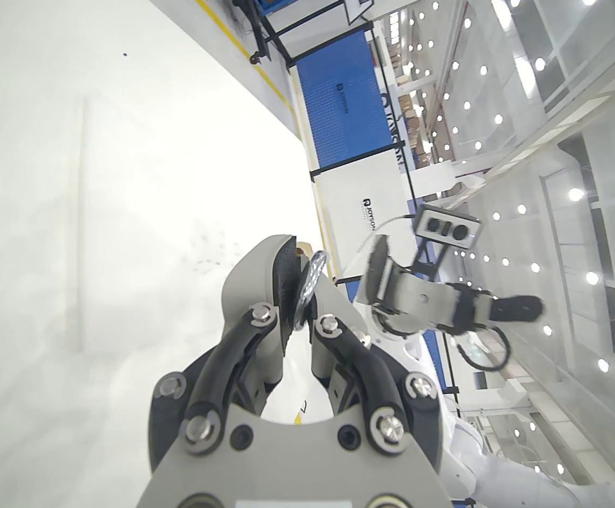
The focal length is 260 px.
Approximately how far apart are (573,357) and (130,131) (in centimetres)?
642.1

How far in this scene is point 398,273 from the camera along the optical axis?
0.259 meters

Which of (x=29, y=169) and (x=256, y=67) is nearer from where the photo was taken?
(x=29, y=169)

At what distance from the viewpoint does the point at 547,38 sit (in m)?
3.388

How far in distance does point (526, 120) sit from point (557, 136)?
531 mm

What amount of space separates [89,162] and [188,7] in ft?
7.038

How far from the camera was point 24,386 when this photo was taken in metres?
0.128

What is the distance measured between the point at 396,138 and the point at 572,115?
8.598 feet

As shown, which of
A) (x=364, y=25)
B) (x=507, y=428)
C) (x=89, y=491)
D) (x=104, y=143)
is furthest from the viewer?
(x=507, y=428)

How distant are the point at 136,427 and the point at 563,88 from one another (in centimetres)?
549.2

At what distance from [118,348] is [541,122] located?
5.600 m

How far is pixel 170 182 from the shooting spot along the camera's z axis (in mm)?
259

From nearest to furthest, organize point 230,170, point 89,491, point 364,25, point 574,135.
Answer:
point 89,491
point 230,170
point 364,25
point 574,135

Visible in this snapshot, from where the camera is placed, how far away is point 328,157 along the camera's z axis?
339.4 centimetres

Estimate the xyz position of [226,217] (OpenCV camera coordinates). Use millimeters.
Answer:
(-107, -48, 337)

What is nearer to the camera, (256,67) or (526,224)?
(256,67)

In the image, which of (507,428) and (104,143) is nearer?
(104,143)

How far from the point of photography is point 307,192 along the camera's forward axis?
2.340 ft

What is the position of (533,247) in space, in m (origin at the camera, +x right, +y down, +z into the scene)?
(4.115, -0.129, 4.590)

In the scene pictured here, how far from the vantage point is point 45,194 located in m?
0.155

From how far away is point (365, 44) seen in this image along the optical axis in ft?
10.259

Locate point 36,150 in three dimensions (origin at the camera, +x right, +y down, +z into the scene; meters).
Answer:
(-0.178, -0.068, 0.153)

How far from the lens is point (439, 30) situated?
16.171 ft
